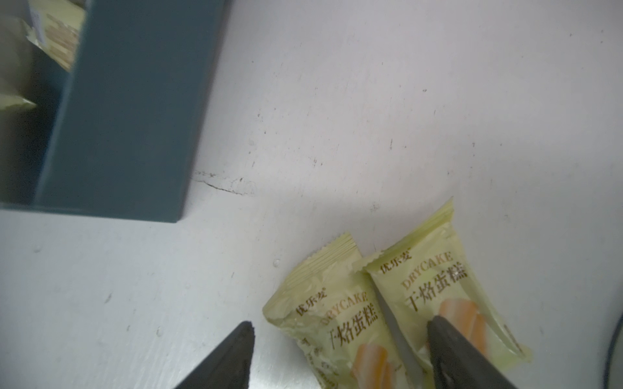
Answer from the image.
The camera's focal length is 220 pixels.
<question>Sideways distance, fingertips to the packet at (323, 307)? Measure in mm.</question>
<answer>Approximately 5 millimeters left.</answer>
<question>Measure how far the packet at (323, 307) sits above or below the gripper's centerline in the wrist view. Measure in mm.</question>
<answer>Offset is 7 millimeters up.</answer>
